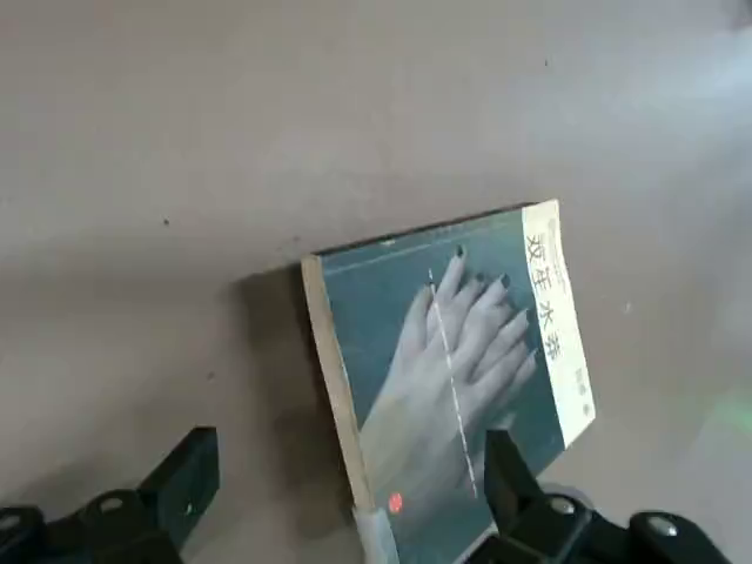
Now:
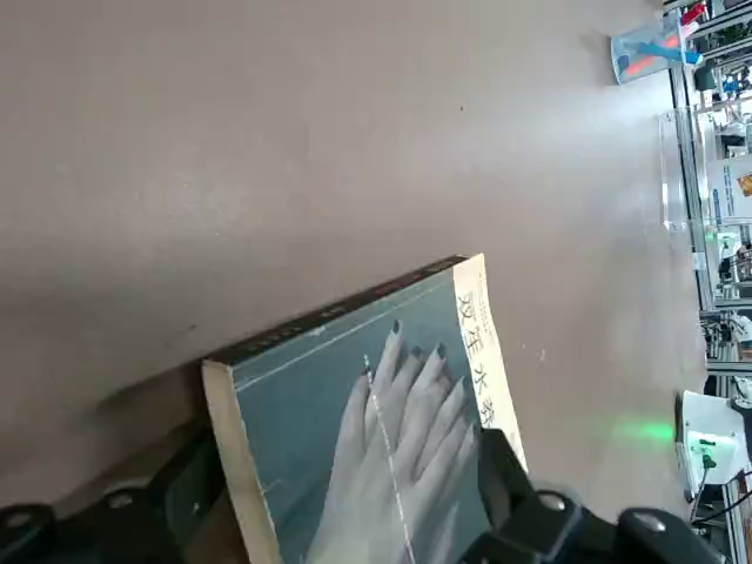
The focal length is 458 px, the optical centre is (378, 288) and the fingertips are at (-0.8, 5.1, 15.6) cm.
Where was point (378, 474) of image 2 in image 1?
[437, 368]
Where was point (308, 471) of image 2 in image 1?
[376, 348]
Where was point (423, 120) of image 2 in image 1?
[509, 75]
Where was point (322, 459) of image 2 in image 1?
[388, 342]
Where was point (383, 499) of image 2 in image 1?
[440, 389]
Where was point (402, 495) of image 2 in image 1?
[458, 391]
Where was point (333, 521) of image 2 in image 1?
[394, 392]
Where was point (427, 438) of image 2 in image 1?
[485, 351]
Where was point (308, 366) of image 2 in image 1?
[380, 268]
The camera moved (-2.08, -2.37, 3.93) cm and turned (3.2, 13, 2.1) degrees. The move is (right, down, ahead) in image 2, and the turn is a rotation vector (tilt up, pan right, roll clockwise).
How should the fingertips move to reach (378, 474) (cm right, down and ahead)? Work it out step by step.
Same point in image 1: (437, 368)
Lens distortion: small
Corrected for the turn = (437, 368) rotated by (-3.2, -13, -2.1) degrees = (336, 394)
Disparity in y = 394 − 474 = -80 px
Pixels from centre = 394 − 288 = 106 px
Depth = (focal length × move down − pixels from centre × move ahead) / disparity = (458 × (-2.37) − 106 × 3.93) / (-80) = (-1085.46 − 416.58) / (-80) = -1502.04 / (-80) = 18.8 cm
Right of the camera = (x − centre x) × depth / focal length = (378 − 378) × 18.8 / 458 = 0.0 cm
Down from the camera = (y − centre y) × depth / focal length = (474 − 288) × 18.8 / 458 = 7.6 cm
Offset = (right, down, depth) − fingertips = (0.0, 7.6, 18.8) − (-0.8, 5.1, 15.6) = (0.8, 2.5, 3.2) cm
Would the fingertips close on that exact spot? no
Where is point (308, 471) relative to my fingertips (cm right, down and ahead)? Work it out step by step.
Same point in image 1: (376, 348)
Lens distortion: small
Corrected for the turn = (376, 348) rotated by (-3.2, -13, -2.1) degrees = (272, 378)
Disparity in y = 378 − 471 = -93 px
Pixels from centre = 378 − 288 = 90 px
Depth = (focal length × move down − pixels from centre × move ahead) / disparity = (458 × (-2.37) − 90 × 3.93) / (-93) = (-1085.46 − 353.7) / (-93) = -1439.16 / (-93) = 15.5 cm
Right of the camera = (x − centre x) × depth / focal length = (308 − 378) × 15.5 / 458 = -2.4 cm
Down from the camera = (y − centre y) × depth / focal length = (471 − 288) × 15.5 / 458 = 6.2 cm
Offset = (right, down, depth) − fingertips = (-2.4, 6.2, 15.5) − (-0.8, 5.1, 15.6) = (-1.6, 1.1, -0.1) cm
Would the fingertips close on that exact spot? maybe
